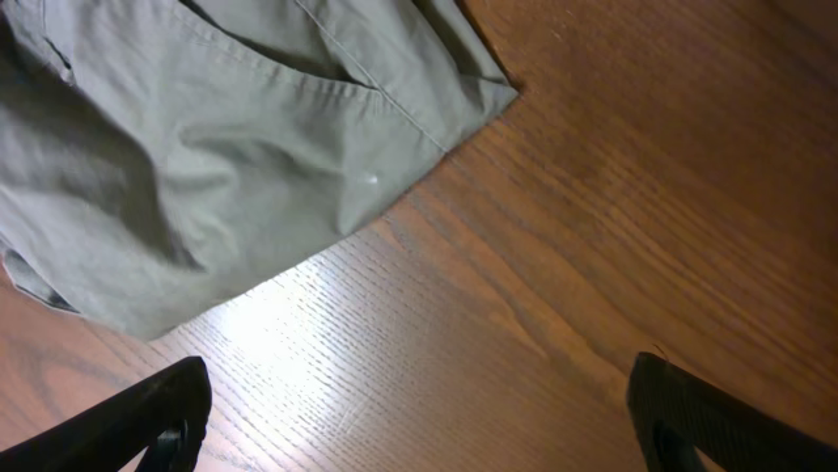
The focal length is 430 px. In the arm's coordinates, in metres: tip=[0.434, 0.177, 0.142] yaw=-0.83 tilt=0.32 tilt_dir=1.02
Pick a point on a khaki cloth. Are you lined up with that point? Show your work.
Khaki cloth: pixel (223, 125)
Where the gripper would land: (440, 263)
Offset right in the picture ≈ -0.125 m
Offset up in the picture ≈ 0.079 m
Picture right, in the arm's axes = (cos(yaw), sin(yaw)) = (cos(-0.83), sin(-0.83)) = (0.675, -0.738)
Picture up, in the arm's axes = (-sin(yaw), cos(yaw)) = (0.738, 0.675)
Move = offset right · picture right + offset up · picture up = -0.125 · (0.675, -0.738) + 0.079 · (0.738, 0.675) = (-0.026, 0.146) m
New position = tip + move = (0.434, 0.177) + (-0.026, 0.146) = (0.408, 0.323) m
Length of the move = √((-0.026)² + 0.146²) = 0.148 m
Lined up (within 0.02 m)? 0.148 ≥ 0.02, so no
